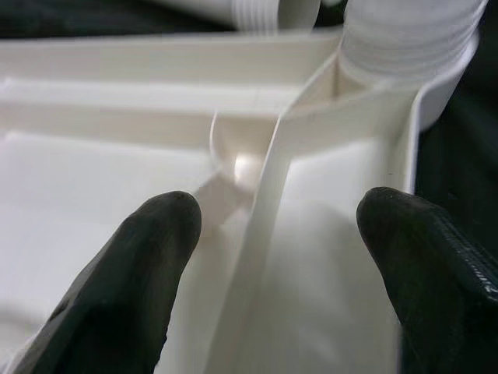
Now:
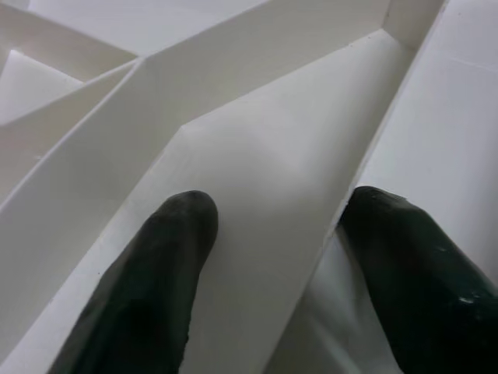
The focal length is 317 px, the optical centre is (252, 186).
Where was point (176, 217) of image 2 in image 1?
on the gripper
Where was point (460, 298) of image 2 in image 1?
on the gripper
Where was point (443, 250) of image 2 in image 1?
on the gripper
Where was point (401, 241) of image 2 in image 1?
on the gripper
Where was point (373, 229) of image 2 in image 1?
on the gripper
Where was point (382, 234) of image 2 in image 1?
on the gripper
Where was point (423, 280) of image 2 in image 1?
on the gripper
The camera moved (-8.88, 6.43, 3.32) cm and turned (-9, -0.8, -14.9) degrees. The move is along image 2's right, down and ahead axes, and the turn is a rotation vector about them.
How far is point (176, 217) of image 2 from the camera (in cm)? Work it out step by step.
Match in image 1: it moves with the camera, so can't triangulate
Depth by eye ≈ 7.6 cm
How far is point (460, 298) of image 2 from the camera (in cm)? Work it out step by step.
Match in image 1: it moves with the camera, so can't triangulate
Depth by eye ≈ 5.6 cm
